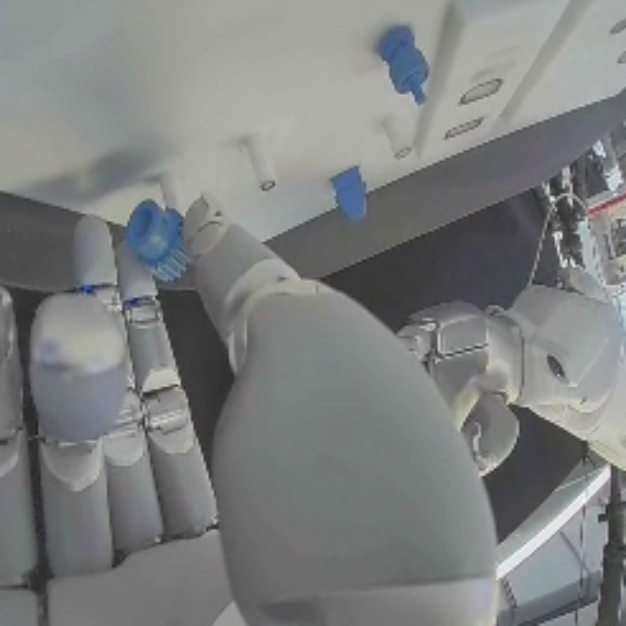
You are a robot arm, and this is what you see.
closest to lens, the point at (309, 64) or the point at (87, 108)	The point at (87, 108).
farther from lens, the point at (459, 29) or the point at (3, 80)	The point at (459, 29).
the point at (505, 113)-the point at (57, 6) closer to camera	The point at (57, 6).
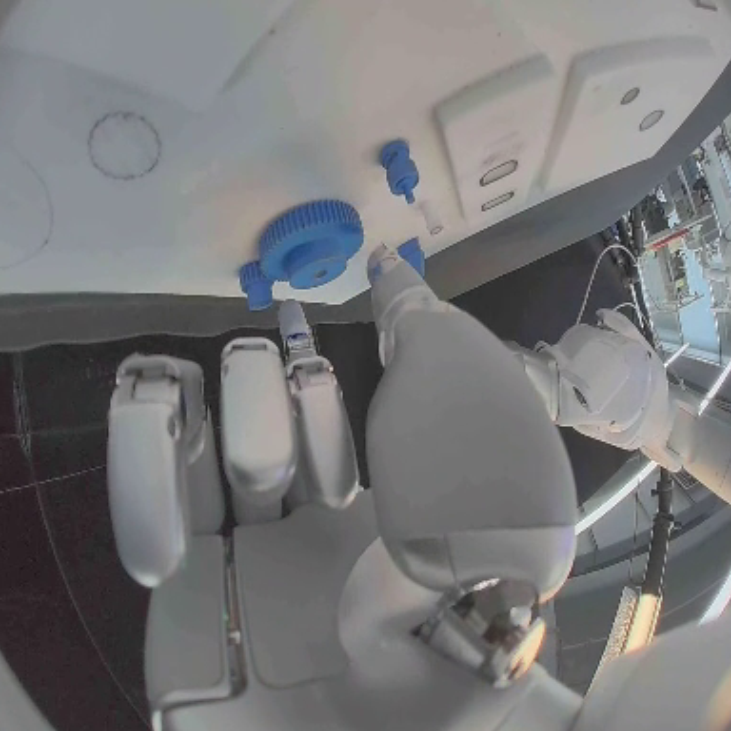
closest to lens, the point at (263, 109) or the point at (294, 183)	The point at (263, 109).
farther from lens, the point at (562, 107) or the point at (389, 212)	The point at (389, 212).
the point at (246, 267)-the point at (337, 103) closer to camera	The point at (337, 103).
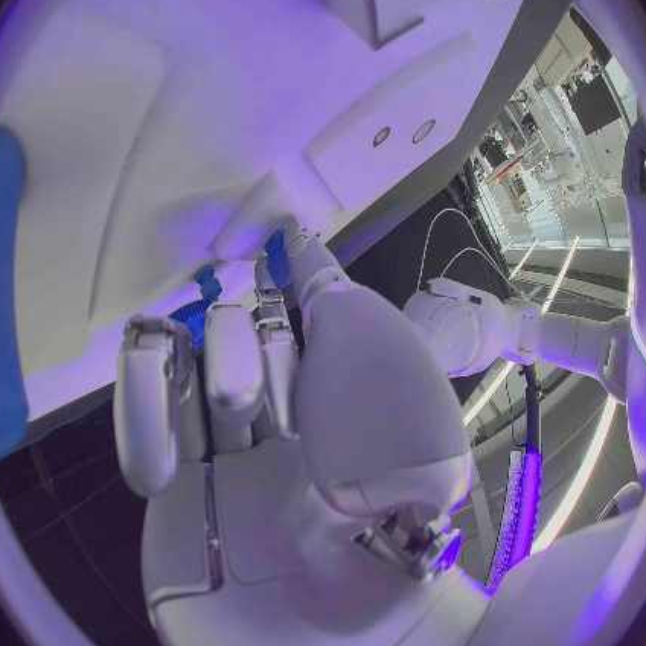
closest to lens, the point at (195, 256) or the point at (384, 111)	The point at (384, 111).
farther from lens, the point at (265, 244) or the point at (267, 209)	The point at (265, 244).
the point at (275, 118)-the point at (287, 197) closer to camera	The point at (275, 118).
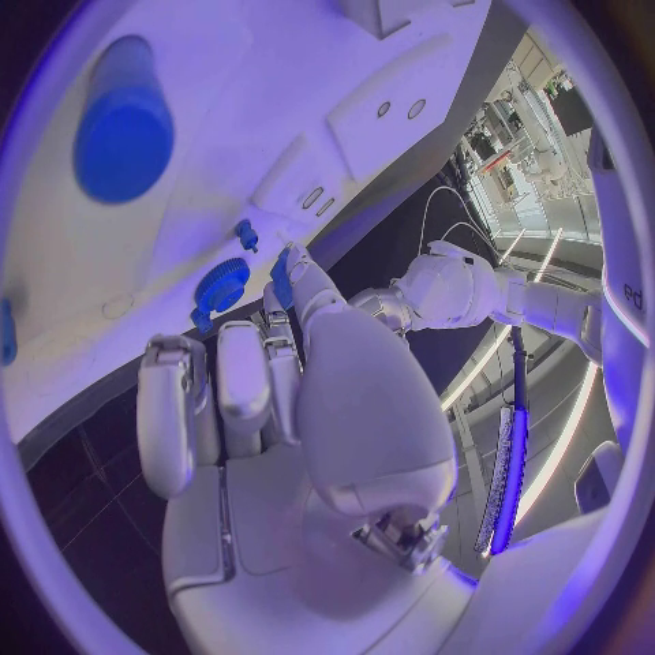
closest to lens, the point at (251, 255) or the point at (325, 134)	The point at (325, 134).
farther from lens, the point at (476, 210) or the point at (209, 280)	The point at (476, 210).
the point at (190, 302)-the point at (283, 141) closer to camera	The point at (283, 141).
